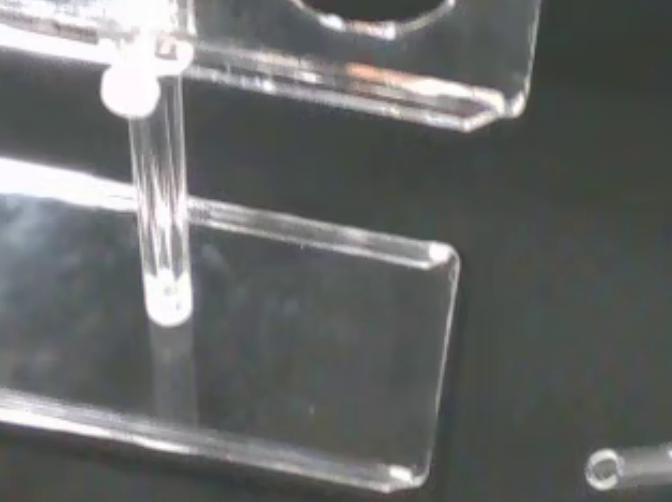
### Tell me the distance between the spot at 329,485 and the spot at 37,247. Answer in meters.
about 0.139 meters

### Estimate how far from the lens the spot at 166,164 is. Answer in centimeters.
about 39.2 centimeters

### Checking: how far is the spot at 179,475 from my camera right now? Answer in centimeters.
about 43.8 centimeters

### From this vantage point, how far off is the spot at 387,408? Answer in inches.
about 17.9 inches

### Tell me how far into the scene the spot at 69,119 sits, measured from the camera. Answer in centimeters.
about 51.6 centimeters

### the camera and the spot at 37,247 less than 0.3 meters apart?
no

